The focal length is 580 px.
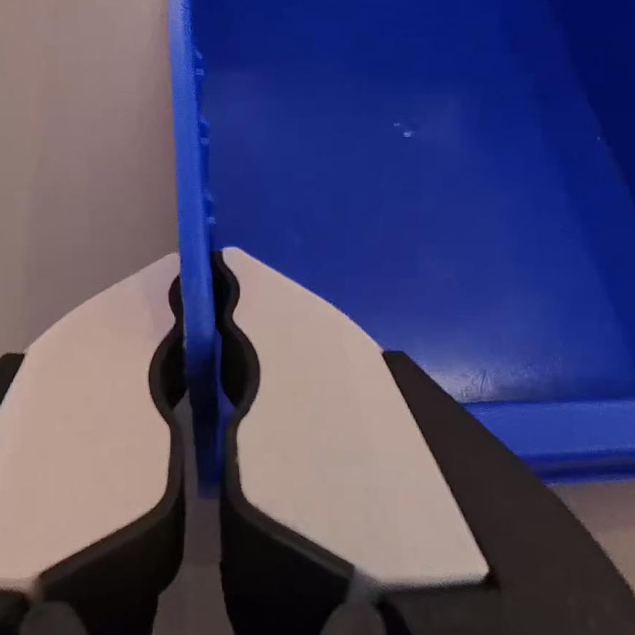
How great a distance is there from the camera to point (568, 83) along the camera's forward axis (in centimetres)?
29.5

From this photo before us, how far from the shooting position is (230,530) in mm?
73

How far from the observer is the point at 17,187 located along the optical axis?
0.672ft

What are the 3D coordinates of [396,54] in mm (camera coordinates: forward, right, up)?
(279, 32, 123)

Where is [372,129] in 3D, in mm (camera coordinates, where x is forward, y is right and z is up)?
(257, 20, 82)

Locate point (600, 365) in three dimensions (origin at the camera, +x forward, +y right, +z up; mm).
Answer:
(235, 97, -16)

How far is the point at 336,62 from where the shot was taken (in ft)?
0.881

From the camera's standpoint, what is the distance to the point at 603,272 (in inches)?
9.96

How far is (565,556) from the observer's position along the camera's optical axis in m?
0.072

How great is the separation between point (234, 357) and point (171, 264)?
0.094 ft

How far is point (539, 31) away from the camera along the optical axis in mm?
306

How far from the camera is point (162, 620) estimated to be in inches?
6.35

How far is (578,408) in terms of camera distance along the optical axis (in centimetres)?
16.1
